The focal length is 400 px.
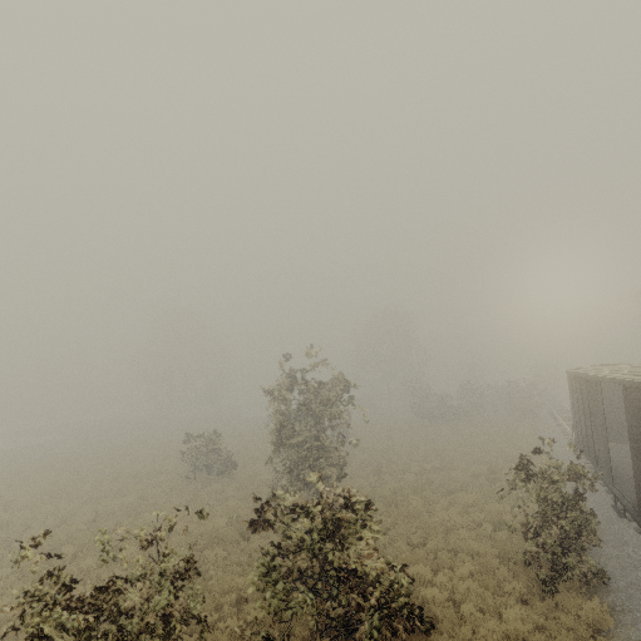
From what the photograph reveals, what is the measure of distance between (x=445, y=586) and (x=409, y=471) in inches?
466

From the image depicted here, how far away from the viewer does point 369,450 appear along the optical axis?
2731cm

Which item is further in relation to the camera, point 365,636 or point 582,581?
point 582,581

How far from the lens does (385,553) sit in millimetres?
12602

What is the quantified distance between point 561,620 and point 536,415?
3402cm

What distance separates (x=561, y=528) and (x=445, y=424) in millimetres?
30002

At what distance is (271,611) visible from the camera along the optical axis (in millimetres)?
7298

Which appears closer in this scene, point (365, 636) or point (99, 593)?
point (99, 593)

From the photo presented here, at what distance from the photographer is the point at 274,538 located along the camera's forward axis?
13.4 m

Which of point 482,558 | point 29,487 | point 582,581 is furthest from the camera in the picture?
point 29,487

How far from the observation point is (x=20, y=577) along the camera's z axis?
1179 cm

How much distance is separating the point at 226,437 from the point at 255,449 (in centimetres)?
1080

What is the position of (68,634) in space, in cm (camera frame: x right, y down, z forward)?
(-310, 388, 464)

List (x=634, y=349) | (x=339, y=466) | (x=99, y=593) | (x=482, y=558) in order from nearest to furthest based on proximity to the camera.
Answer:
1. (x=99, y=593)
2. (x=482, y=558)
3. (x=339, y=466)
4. (x=634, y=349)

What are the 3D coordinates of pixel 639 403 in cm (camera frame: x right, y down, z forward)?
(735, 199, 950)

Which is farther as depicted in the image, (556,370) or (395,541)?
(556,370)

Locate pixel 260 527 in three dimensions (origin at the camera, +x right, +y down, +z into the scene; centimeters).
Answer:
(-126, 435, 809)

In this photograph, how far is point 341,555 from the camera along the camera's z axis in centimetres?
787

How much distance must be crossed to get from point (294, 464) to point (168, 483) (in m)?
9.08
